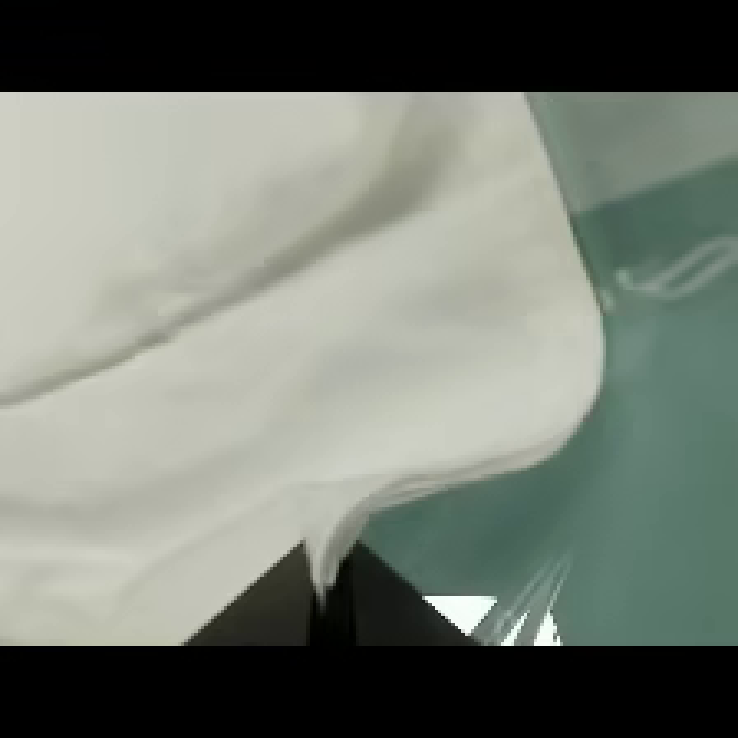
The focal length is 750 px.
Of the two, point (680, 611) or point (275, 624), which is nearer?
point (275, 624)

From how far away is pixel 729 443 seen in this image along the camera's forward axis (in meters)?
0.181

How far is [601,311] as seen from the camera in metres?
0.174

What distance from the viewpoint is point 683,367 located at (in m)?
0.173

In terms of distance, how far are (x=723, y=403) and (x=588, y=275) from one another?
0.044m

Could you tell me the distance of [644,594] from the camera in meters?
0.200

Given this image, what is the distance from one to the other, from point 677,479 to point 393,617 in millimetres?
87

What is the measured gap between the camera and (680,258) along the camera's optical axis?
165 millimetres

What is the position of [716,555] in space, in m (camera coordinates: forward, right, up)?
(0.197, 0.103, -0.038)

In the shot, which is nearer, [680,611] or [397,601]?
[397,601]

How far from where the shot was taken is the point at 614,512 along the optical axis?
7.43 inches

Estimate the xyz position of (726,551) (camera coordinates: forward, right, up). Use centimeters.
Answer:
(19.5, 10.4, -3.7)

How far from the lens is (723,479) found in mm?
186

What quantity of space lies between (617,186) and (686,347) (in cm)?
4.0

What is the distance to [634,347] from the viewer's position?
0.573ft

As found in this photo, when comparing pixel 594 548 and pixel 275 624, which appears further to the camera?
pixel 594 548

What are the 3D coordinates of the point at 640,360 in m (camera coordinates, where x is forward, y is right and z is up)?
(0.175, 0.074, 0.011)

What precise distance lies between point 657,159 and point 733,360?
48mm

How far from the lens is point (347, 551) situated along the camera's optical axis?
18.7 cm

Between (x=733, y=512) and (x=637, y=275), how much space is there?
6.8 centimetres

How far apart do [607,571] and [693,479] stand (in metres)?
0.032
